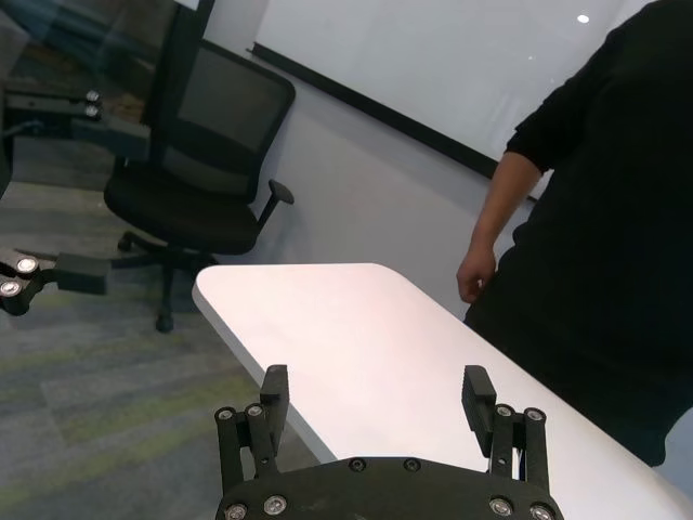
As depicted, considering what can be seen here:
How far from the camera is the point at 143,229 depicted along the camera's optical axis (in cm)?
137.5

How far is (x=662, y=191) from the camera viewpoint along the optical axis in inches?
21.70

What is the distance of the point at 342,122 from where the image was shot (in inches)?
65.00

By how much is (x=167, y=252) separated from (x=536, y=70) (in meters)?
1.487

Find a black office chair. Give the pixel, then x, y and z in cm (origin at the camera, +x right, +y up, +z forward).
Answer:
[205, 163], at (-57.9, 40.7, 174.6)

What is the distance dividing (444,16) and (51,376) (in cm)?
160.5

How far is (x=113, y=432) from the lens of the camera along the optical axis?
3.665 ft

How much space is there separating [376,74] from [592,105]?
1030mm

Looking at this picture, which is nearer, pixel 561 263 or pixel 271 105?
pixel 561 263

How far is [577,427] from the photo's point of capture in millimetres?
531

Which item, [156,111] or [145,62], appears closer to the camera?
[156,111]

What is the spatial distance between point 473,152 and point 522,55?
297 millimetres

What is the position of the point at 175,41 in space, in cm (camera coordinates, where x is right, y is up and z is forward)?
(-65.0, 84.2, 161.5)

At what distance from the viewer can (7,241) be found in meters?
1.608

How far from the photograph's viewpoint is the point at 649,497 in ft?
1.521

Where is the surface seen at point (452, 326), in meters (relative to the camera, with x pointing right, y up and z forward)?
(0.156, -0.095, 0.632)

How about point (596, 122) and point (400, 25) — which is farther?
point (400, 25)

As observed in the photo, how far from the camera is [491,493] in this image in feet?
0.342
